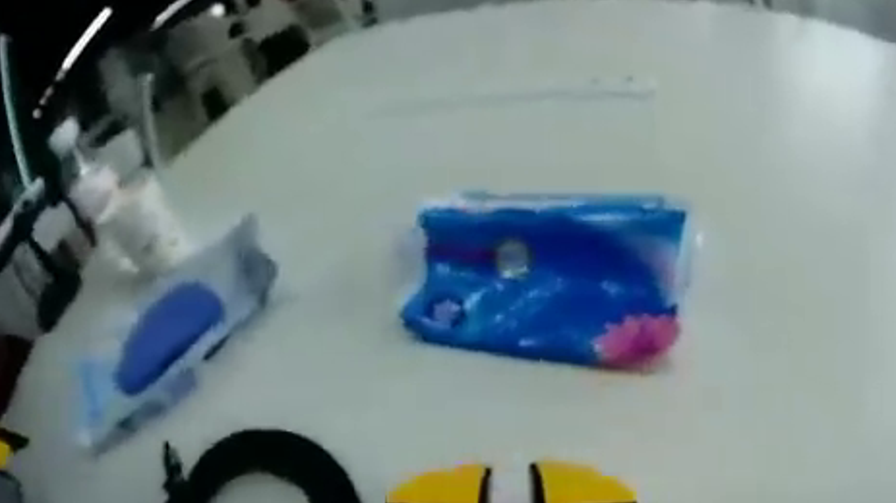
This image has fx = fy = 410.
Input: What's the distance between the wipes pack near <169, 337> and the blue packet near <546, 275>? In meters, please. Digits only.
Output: 0.247
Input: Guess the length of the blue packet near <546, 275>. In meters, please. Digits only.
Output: 0.123
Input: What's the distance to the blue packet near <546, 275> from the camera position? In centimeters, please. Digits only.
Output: 19.6
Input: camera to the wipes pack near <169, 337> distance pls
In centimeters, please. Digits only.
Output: 21.1
